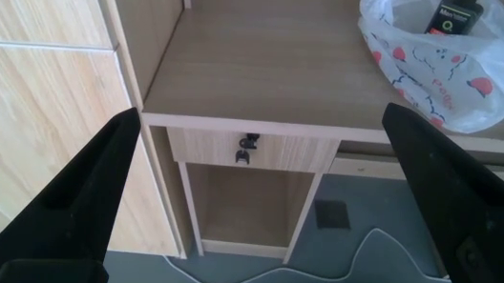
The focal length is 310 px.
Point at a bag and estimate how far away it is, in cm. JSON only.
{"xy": [463, 75], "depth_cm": 41.1}
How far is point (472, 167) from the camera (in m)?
0.089
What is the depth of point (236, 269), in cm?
95.3
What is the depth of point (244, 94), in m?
0.492
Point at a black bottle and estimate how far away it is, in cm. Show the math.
Location: (458, 12)
Edges: (441, 1), (476, 19)
Size in the image = sqrt((476 - 441)^2 + (19 - 1)^2) = 39 px
Physical size: about 6.0 cm
Distance = focal length * physical size / size in the image = 310 * 6.0 / 39 = 47.7 cm
